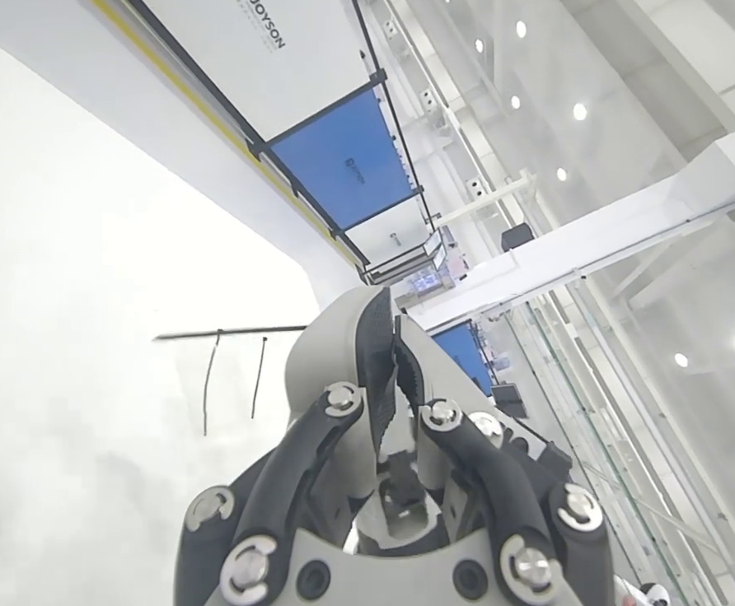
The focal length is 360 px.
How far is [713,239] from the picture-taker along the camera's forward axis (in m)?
2.866

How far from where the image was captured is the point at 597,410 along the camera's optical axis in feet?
13.289

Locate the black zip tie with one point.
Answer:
[233, 333]

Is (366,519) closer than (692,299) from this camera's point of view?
Yes

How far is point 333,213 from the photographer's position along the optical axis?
7.853 ft

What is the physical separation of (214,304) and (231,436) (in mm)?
150

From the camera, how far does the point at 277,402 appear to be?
45.6 cm

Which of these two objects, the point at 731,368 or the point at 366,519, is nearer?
the point at 366,519

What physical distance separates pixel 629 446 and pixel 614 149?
314.2 cm

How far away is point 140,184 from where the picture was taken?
0.394 m

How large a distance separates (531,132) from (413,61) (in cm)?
170.0

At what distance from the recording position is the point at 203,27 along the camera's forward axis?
1.507m

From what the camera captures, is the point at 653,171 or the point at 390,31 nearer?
the point at 653,171

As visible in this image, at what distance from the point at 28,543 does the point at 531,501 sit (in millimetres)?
263

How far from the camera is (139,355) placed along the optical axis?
1.023 ft

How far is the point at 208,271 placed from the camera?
1.449 feet

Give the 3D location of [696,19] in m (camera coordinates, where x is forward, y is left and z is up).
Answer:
(2.509, -2.391, 2.062)

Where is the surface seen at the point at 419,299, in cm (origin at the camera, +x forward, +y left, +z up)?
(355.2, -53.0, 3.3)
